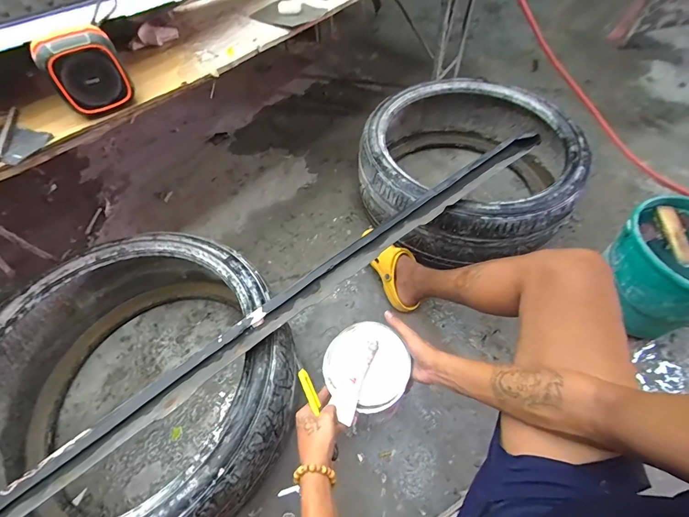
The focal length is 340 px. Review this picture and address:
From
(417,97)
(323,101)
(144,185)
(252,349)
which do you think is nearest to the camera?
(252,349)

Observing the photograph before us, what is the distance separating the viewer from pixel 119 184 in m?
1.249

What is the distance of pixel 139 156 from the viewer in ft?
4.411

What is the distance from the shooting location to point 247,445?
1.822 feet

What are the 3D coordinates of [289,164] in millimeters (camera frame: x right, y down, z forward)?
(-208, -354, 1293)

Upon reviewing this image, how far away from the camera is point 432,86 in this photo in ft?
3.593

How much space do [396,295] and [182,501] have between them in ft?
1.982

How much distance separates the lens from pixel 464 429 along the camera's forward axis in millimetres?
769

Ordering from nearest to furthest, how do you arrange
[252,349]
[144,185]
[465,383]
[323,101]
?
[465,383] → [252,349] → [144,185] → [323,101]

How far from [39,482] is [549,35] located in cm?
276.6

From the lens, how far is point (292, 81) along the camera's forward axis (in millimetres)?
1690

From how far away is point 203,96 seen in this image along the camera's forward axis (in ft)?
5.008

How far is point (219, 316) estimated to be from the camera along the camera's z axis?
0.939m

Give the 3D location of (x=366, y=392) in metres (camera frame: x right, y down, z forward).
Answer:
(0.041, 0.246, 0.633)

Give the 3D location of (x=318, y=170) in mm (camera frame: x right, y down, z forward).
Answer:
(-97, -322, 1262)

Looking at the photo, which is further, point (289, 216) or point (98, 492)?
point (289, 216)

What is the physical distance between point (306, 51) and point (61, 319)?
1545 mm

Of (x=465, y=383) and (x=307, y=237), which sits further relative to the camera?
(x=307, y=237)

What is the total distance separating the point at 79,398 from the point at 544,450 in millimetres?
978

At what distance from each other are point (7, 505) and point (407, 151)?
1296 millimetres

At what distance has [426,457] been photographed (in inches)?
29.34

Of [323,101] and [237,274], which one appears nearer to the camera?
[237,274]

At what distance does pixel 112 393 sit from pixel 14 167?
1.879 feet
